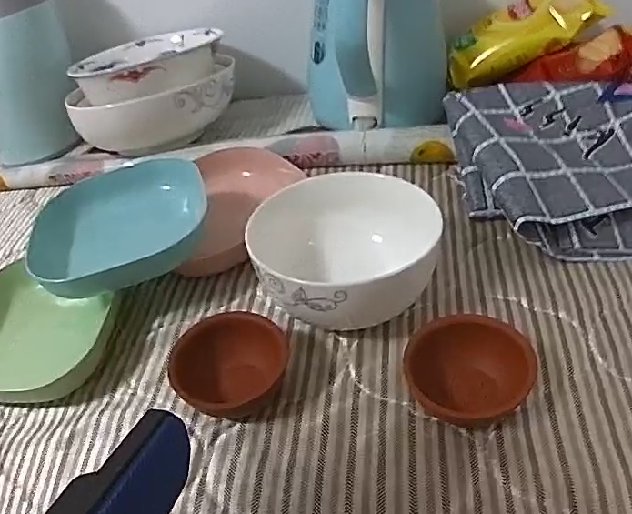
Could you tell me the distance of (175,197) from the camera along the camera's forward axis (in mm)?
431

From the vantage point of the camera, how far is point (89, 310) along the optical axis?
40.0cm

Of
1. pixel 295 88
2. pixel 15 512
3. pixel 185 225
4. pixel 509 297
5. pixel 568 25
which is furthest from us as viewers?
pixel 295 88

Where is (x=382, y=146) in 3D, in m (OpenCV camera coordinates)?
(0.058, -0.099, 0.497)

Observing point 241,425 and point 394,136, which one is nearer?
point 241,425

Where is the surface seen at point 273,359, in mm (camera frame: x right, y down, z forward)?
(-26, 60, 327)

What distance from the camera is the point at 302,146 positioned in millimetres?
510

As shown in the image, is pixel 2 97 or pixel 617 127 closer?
pixel 617 127

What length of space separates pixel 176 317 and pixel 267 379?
0.330 feet

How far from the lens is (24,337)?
393mm

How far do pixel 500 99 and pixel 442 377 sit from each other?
0.270 meters

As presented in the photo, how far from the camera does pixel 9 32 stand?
0.541 metres

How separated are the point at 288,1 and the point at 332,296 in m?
0.456

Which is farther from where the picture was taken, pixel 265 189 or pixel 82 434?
pixel 265 189

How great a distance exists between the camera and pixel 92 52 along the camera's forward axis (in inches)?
26.68

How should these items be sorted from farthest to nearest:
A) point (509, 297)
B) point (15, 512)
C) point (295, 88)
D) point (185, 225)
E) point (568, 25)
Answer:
point (295, 88), point (568, 25), point (185, 225), point (509, 297), point (15, 512)

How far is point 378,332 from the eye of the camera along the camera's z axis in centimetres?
35.4

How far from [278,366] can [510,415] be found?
0.134 metres

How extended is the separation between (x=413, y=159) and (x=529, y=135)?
0.112 meters

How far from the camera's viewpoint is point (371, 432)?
0.978 feet

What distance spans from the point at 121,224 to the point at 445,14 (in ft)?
1.437

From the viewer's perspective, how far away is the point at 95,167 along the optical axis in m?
0.553

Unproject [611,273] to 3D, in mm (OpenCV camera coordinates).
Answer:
(211, 12, 362)
